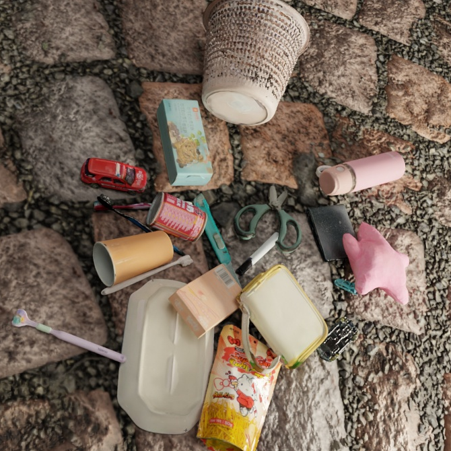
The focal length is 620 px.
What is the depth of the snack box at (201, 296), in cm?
106.9
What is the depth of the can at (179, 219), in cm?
111.8
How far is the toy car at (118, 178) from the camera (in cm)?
112.5
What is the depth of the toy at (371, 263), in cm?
124.3
